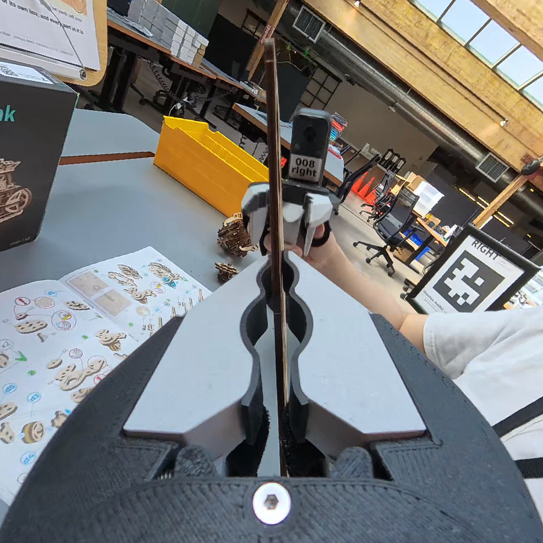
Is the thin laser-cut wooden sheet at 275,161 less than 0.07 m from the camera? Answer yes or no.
no

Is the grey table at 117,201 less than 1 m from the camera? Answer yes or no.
yes

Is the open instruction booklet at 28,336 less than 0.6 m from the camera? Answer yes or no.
yes

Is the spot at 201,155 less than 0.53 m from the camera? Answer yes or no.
no

